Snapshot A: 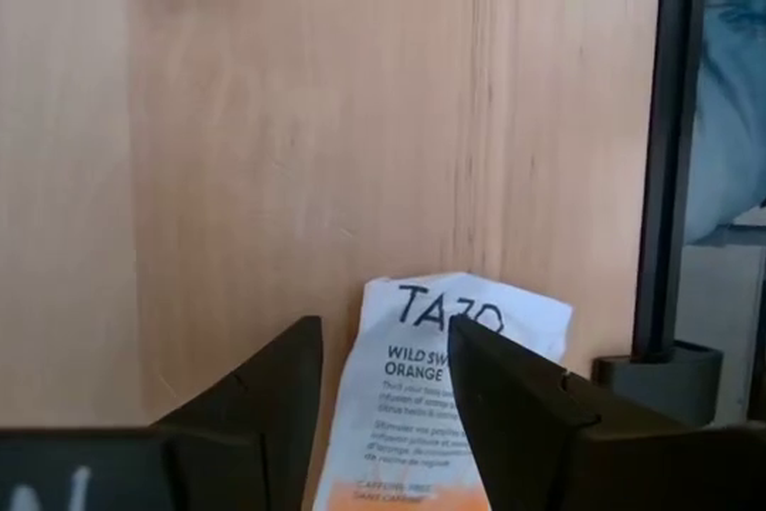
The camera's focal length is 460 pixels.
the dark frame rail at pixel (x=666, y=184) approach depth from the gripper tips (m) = 0.04
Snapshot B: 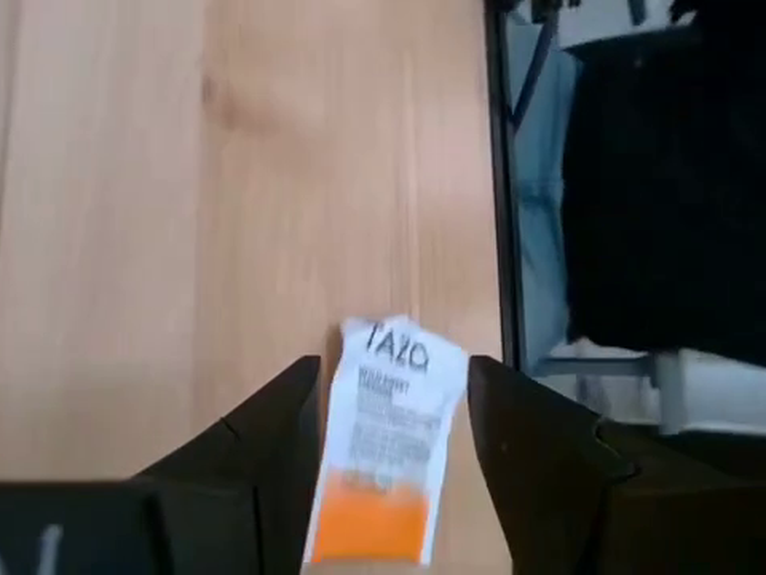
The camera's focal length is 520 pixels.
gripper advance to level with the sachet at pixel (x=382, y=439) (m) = 0.05
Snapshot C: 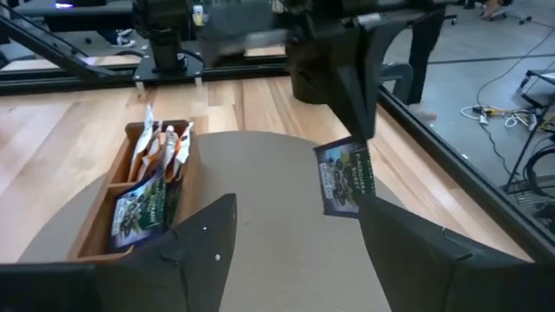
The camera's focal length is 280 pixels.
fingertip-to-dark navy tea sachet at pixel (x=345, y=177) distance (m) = 0.11
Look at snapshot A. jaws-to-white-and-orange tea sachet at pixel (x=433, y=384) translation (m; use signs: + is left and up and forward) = -0.01, -0.01, 0.00
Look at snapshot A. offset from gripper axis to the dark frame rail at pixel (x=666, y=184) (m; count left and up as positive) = -0.09, 0.03
